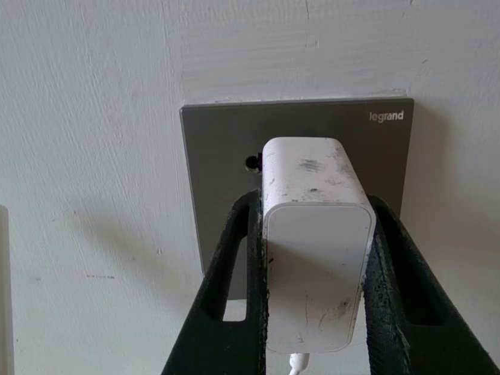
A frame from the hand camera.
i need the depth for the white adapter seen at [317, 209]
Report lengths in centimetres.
9.9 centimetres
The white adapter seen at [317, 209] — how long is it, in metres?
0.070 metres
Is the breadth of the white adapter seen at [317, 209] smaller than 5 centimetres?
yep
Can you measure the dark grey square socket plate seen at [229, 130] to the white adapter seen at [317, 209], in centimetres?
6.5 centimetres
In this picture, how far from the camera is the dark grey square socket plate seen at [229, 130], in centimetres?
14.8 centimetres
